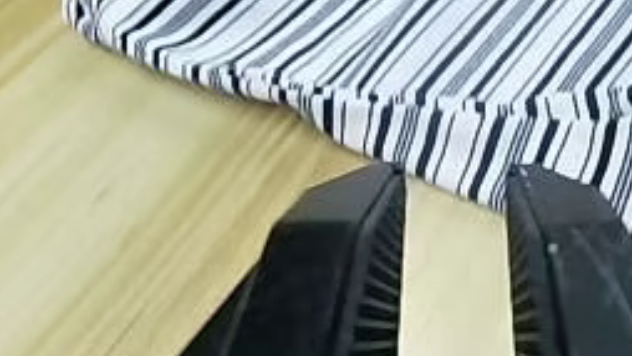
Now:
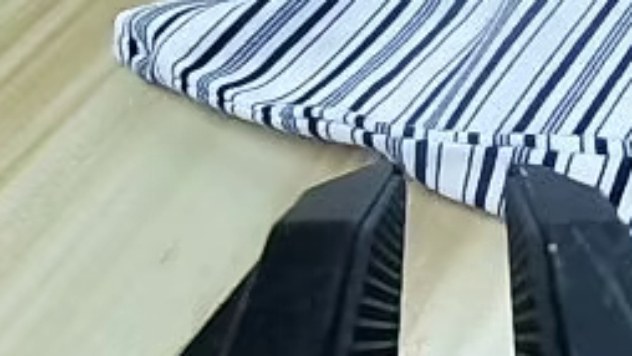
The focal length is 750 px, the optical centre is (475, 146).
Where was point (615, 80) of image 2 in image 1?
[508, 54]
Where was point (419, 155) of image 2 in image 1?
[326, 111]
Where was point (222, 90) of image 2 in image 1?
[157, 51]
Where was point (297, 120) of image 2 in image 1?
[222, 78]
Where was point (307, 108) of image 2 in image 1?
[232, 68]
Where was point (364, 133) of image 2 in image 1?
[279, 90]
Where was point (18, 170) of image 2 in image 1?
out of view
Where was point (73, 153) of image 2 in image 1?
[21, 102]
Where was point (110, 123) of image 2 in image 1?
[56, 77]
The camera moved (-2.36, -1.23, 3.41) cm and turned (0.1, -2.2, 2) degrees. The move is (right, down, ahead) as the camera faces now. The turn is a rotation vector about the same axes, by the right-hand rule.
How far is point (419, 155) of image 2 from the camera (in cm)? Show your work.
In image 1: (326, 111)
Lens distortion: small
With the camera's turn undone = (326, 111) rotated by (-0.1, 2.2, -2) degrees = (355, 117)
Disparity in x = 355 − 419 = -64 px
Pixels from centre = 355 − 475 = -120 px
Depth = (focal length × move right − pixels from centre × move ahead) / disparity = (750 × (-2.36) − (-120) × 3.41) / (-64) = (-1770 − (-409.2)) / (-64) = -1360.8 / (-64) = 21.3 cm
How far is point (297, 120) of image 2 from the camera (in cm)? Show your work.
In image 1: (222, 78)
Lens distortion: small
With the camera's turn undone = (222, 78) rotated by (-0.1, 2.2, -2) degrees = (252, 88)
Disparity in x = 252 − 297 = -45 px
Pixels from centre = 252 − 475 = -223 px
Depth = (focal length × move right − pixels from centre × move ahead) / disparity = (750 × (-2.36) − (-223) × 3.41) / (-45) = (-1770 − (-760.43)) / (-45) = -1009.57 / (-45) = 22.4 cm
